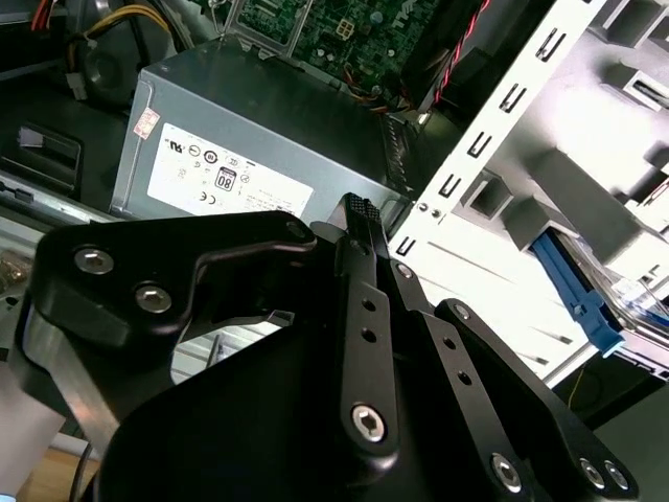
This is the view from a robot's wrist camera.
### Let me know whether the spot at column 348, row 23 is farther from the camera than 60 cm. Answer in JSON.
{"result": false}

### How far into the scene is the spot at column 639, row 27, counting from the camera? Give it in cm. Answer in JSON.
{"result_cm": 26.5}

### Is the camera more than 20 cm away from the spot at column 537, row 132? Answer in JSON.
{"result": true}

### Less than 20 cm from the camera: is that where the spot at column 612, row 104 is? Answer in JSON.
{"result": false}

